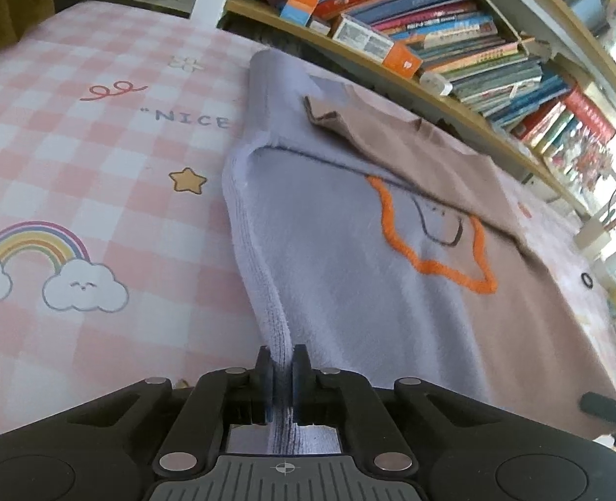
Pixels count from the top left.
depth from camera for the spot at x=339, y=257
=> 221 mm
Which is closer: the spot at x=79, y=378, the spot at x=427, y=28?
=> the spot at x=79, y=378
Depth-wise, which is further back, the spot at x=579, y=111 or the spot at x=432, y=321?
=> the spot at x=579, y=111
